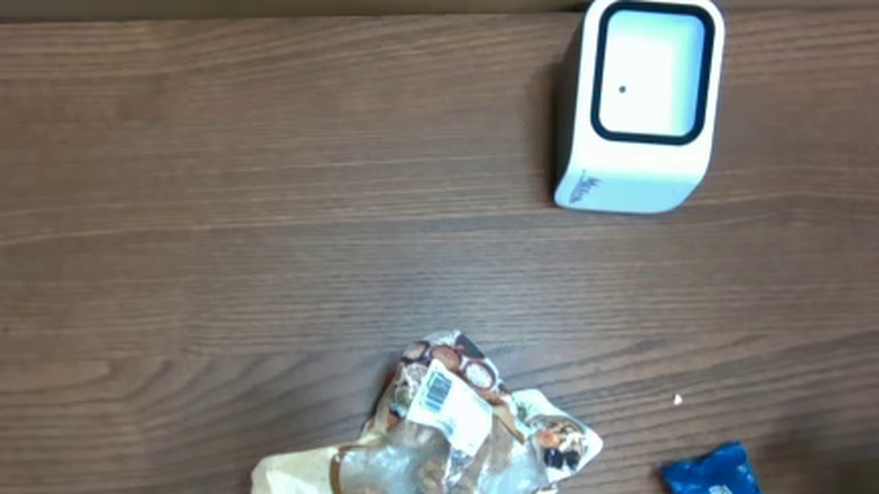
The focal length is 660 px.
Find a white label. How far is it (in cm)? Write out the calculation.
Location: (446, 408)
Edge pixels: (439, 429), (468, 385)
Size in pixels = sqrt((468 - 439)**2 + (429 - 385)**2) = 53 px
Actual size ~ 3.2 cm
Depth = focal length * actual size / size in pixels = 660 * 3.2 / 53 = 39.8 cm
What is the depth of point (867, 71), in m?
0.500
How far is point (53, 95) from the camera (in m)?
0.473
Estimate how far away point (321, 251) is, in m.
0.456
